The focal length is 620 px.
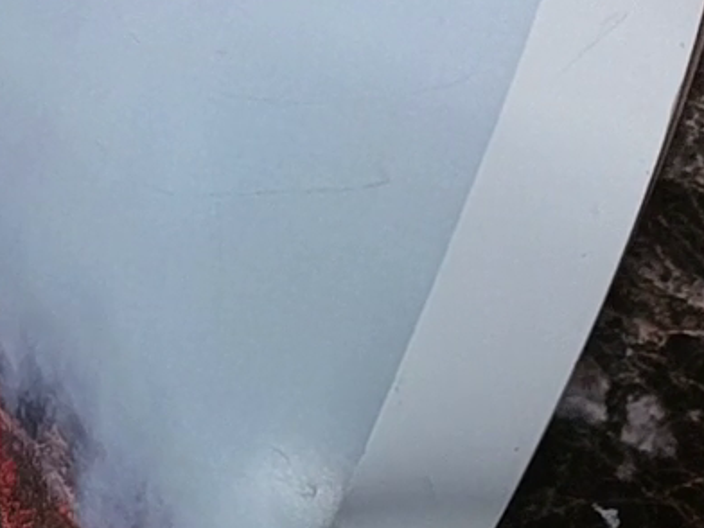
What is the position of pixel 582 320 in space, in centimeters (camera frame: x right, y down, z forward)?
(3.4, 0.8, 8.6)

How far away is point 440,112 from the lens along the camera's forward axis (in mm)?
99

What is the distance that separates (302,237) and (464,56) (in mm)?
43

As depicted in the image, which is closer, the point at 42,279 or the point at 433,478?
the point at 433,478

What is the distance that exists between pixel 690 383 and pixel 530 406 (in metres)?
0.025

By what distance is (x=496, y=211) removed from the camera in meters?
0.093

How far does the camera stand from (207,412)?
12.0 cm

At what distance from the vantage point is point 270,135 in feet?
0.380

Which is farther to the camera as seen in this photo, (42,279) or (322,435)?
(42,279)

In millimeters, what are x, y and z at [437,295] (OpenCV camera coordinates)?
(14, 5, 97)

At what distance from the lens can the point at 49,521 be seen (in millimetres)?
148

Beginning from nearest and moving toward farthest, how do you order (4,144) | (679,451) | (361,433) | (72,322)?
(679,451), (361,433), (72,322), (4,144)

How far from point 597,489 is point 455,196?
0.052 meters

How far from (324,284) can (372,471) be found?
0.110 ft

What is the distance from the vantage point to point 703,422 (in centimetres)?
8.0

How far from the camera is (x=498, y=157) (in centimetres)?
9.4

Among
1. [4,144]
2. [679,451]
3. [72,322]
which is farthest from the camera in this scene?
[4,144]

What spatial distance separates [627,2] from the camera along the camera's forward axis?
84mm

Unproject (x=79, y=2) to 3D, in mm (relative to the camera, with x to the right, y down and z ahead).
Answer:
(-77, -74, 152)

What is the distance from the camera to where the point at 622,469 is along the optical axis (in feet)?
0.281

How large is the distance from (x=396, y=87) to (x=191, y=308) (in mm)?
60
